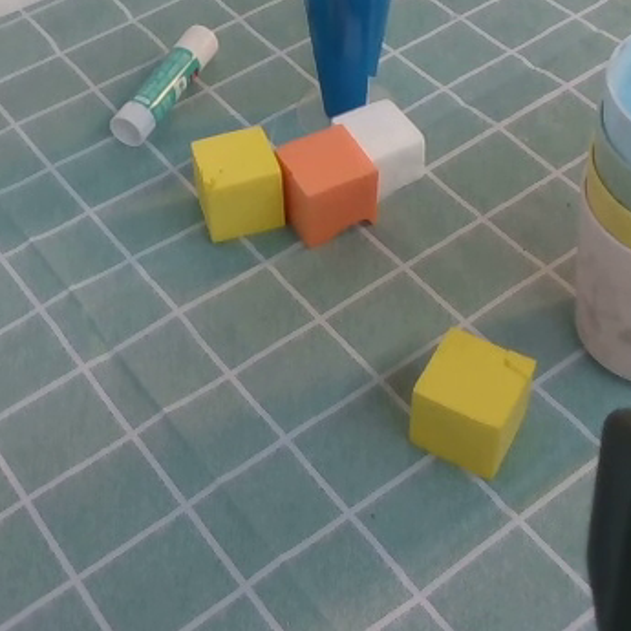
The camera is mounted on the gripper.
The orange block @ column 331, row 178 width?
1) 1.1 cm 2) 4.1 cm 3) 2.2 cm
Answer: 2)
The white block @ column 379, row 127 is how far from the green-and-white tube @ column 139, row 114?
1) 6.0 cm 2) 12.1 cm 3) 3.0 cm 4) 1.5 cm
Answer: 2)
